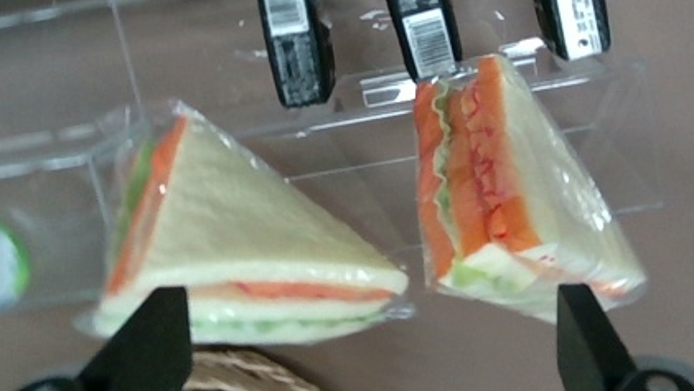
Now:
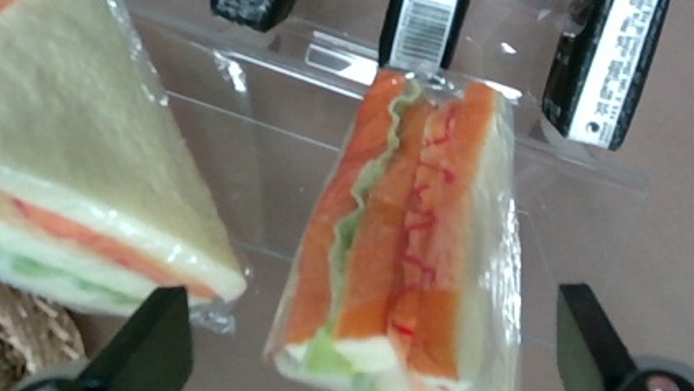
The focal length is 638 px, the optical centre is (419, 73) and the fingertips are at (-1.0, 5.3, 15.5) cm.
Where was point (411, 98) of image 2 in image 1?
[444, 93]
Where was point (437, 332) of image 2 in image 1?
[518, 223]
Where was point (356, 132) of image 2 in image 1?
[420, 135]
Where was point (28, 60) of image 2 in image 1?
[200, 198]
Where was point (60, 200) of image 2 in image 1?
[263, 271]
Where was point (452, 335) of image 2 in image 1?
[527, 220]
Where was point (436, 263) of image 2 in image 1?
[503, 187]
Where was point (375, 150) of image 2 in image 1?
[436, 140]
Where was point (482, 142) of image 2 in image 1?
[501, 97]
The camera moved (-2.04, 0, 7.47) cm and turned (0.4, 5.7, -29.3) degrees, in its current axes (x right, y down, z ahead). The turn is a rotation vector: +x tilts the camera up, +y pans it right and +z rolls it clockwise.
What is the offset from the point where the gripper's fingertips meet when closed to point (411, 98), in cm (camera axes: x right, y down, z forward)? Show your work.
In image 1: (444, 93)
Lens distortion: small
Corrected for the turn = (444, 93) rotated by (-0.4, -5.7, 29.3) degrees = (369, 91)
Shift in x = 369 - 411 = -42 px
Pixels from centre = 369 - 419 = -50 px
Depth = (focal length * move right - pixels from centre * move ahead) / shift = (638 * (-2.04) - (-50) * 7.47) / (-42) = (-1301.52 - (-373.5)) / (-42) = -928.02 / (-42) = 22.1 cm
Right of the camera = (x - centre x) * depth / focal length = (411 - 419) * 22.1 / 638 = -0.3 cm
Down from the camera = (y - centre y) * depth / focal length = (98 - 73) * 22.1 / 638 = 0.9 cm
Offset = (right, down, depth) - fingertips = (-0.3, 0.9, 22.1) - (-1.0, 5.3, 15.5) = (0.7, -4.4, 6.6) cm
Between the fingers? no
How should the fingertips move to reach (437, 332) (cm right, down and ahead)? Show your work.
In image 1: (518, 223)
Lens distortion: small
Corrected for the turn = (518, 223) rotated by (-0.4, -5.7, 29.3) degrees = (370, 240)
Shift in y = 240 - 332 = -92 px
Pixels from centre = 240 - 73 = 167 px
Depth = (focal length * move down - pixels from centre * move ahead) / shift = (638 * 0 - 167 * 7.47) / (-92) = (0 - 1247.49) / (-92) = -1247.49 / (-92) = 13.6 cm
Right of the camera = (x - centre x) * depth / focal length = (437 - 419) * 13.6 / 638 = 0.4 cm
Down from the camera = (y - centre y) * depth / focal length = (332 - 73) * 13.6 / 638 = 5.5 cm
Offset = (right, down, depth) - fingertips = (0.4, 5.5, 13.6) - (-1.0, 5.3, 15.5) = (1.4, 0.2, -1.9) cm
Between the fingers? yes
